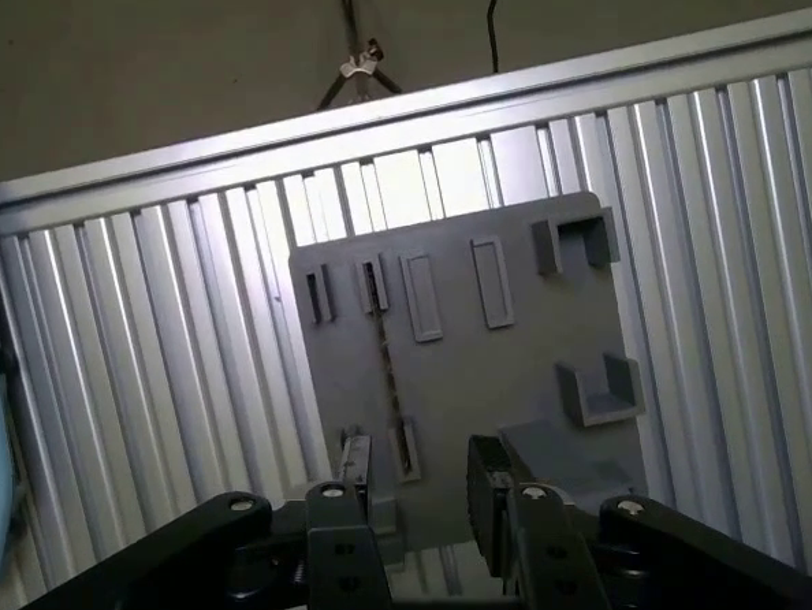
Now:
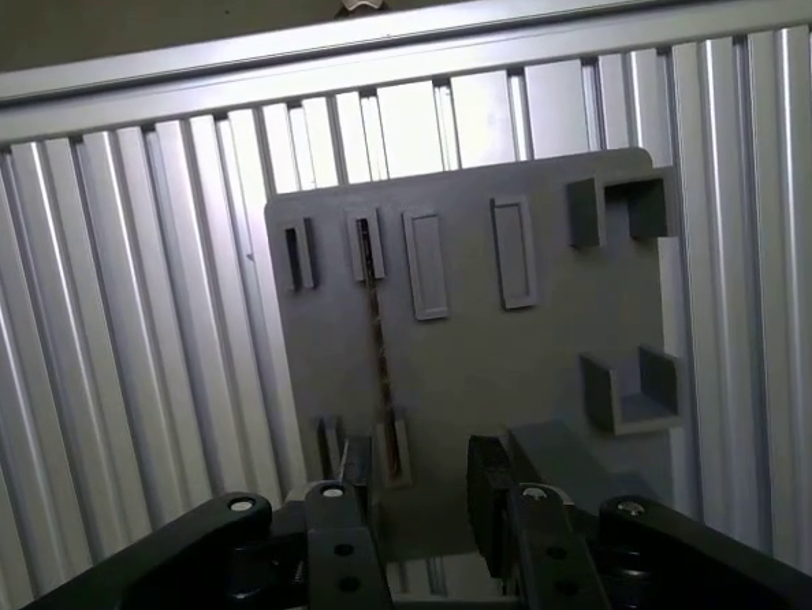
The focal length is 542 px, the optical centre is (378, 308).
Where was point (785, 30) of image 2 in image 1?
[696, 93]
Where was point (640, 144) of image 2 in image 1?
[589, 188]
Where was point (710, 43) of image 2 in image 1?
[637, 105]
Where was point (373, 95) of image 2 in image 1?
[371, 162]
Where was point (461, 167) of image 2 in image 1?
[445, 216]
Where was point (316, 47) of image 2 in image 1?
[323, 129]
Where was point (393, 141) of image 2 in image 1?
[388, 198]
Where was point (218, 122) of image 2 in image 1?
[247, 192]
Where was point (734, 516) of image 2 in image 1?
[701, 489]
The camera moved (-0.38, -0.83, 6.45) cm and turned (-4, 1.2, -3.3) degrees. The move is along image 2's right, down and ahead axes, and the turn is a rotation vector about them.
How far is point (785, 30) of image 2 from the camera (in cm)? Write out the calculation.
In image 1: (696, 93)
Lens distortion: small
With the camera's turn undone = (696, 93) rotated by (4, -1.2, 3.3) degrees = (703, 70)
Shift in x = 703 - 785 = -82 px
Pixels from centre = 703 - 378 = 325 px
Depth = (focal length * move right - pixels from centre * move ahead) / shift = (542 * (-0.38) - 325 * 6.45) / (-82) = (-205.96 - 2096.25) / (-82) = -2302.21 / (-82) = 28.1 cm
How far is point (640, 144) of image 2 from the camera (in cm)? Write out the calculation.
In image 1: (589, 188)
Lens distortion: small
With the camera's turn undone = (589, 188) rotated by (4, -1.2, 3.3) degrees = (587, 161)
Shift in x = 587 - 640 = -53 px
Pixels from centre = 587 - 378 = 209 px
Depth = (focal length * move right - pixels from centre * move ahead) / shift = (542 * (-0.38) - 209 * 6.45) / (-53) = (-205.96 - 1348.05) / (-53) = -1554.01 / (-53) = 29.3 cm
